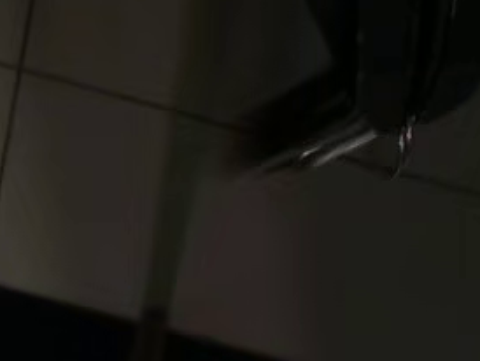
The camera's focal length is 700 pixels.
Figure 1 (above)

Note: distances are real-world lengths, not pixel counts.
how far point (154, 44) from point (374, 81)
699 mm
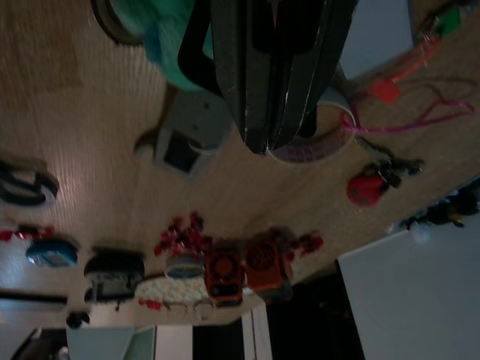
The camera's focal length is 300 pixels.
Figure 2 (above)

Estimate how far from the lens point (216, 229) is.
472 mm
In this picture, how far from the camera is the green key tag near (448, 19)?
213 mm
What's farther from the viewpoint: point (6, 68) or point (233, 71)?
point (6, 68)
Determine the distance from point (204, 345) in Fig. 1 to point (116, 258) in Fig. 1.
142 mm
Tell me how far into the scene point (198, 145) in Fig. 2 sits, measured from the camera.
275 mm
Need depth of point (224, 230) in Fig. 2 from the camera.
480 mm
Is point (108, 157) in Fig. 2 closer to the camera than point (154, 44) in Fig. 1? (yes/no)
yes
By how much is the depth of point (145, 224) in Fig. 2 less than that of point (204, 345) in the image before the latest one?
372 mm
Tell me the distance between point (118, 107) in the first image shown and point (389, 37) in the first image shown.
730 mm
